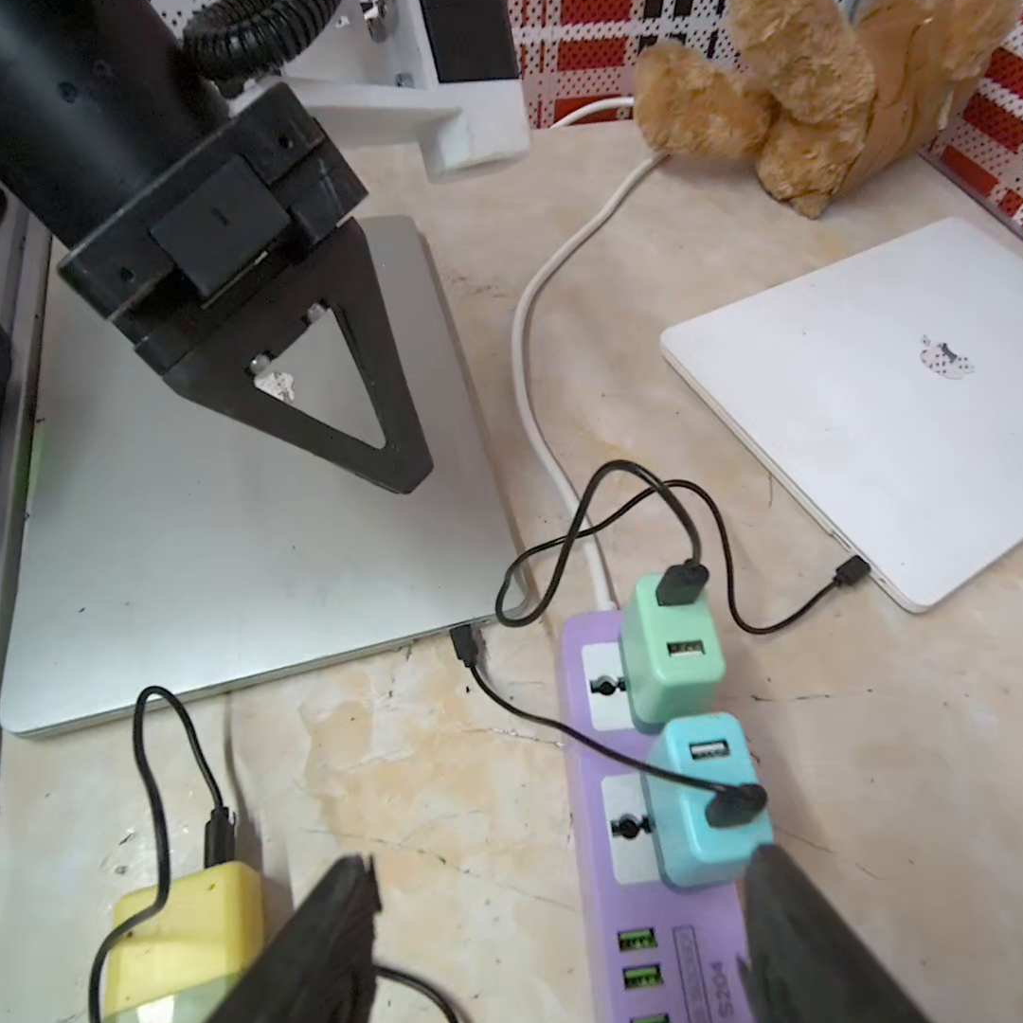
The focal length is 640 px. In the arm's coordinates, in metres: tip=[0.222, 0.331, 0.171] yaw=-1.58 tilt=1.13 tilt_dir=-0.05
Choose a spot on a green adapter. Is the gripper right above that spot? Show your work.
Green adapter: pixel (673, 666)
Going straight down, the gripper lands at: (505, 1006)
Error right in the picture: about 0.047 m
Error up in the picture: about 0.081 m
Picture right, in the arm's axes = (cos(yaw), sin(yaw)) = (cos(-1.58), sin(-1.58)) = (-0.009, -1.000)
Picture up, in the arm's axes = (-sin(yaw), cos(yaw)) = (1.000, -0.009)
Move = error right * picture right + error up * picture up = 0.047 * (-0.009, -1.000) + 0.081 * (1.000, -0.009) = (0.081, -0.048) m
New position = tip + move = (0.222, 0.331) + (0.081, -0.048) = (0.303, 0.283) m
Distance to move = sqrt(0.081^2 + (-0.048)^2) = 0.094 m
Lined up (within 0.02 m)? 0.094 >= 0.02, so no
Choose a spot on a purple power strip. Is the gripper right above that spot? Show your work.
Purple power strip: pixel (630, 903)
Going straight down, the gripper lands at: (505, 1006)
Error right in the picture: about 0.039 m
Error up in the picture: about 0.025 m
Picture right, in the arm's axes = (cos(yaw), sin(yaw)) = (cos(-1.58), sin(-1.58)) = (-0.009, -1.000)
Picture up, in the arm's axes = (-sin(yaw), cos(yaw)) = (1.000, -0.009)
Move = error right * picture right + error up * picture up = 0.039 * (-0.009, -1.000) + 0.025 * (1.000, -0.009) = (0.025, -0.039) m
New position = tip + move = (0.222, 0.331) + (0.025, -0.039) = (0.247, 0.292) m
Distance to move = sqrt(0.025^2 + (-0.039)^2) = 0.046 m
Lined up (within 0.02 m)? 0.046 >= 0.02, so no
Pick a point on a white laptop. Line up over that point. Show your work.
White laptop: pixel (933, 390)
Going straight down, the gripper lands at: (505, 1006)
Error right in the picture: about 0.245 m
Error up in the picture: about 0.297 m
Picture right, in the arm's axes = (cos(yaw), sin(yaw)) = (cos(-1.58), sin(-1.58)) = (-0.009, -1.000)
Picture up, in the arm's axes = (-sin(yaw), cos(yaw)) = (1.000, -0.009)
Move = error right * picture right + error up * picture up = 0.245 * (-0.009, -1.000) + 0.297 * (1.000, -0.009) = (0.295, -0.248) m
New position = tip + move = (0.222, 0.331) + (0.295, -0.248) = (0.517, 0.083) m
Distance to move = sqrt(0.295^2 + (-0.248)^2) = 0.385 m
Lined up before moving (within 0.02 m)? 0.385 >= 0.02, so no
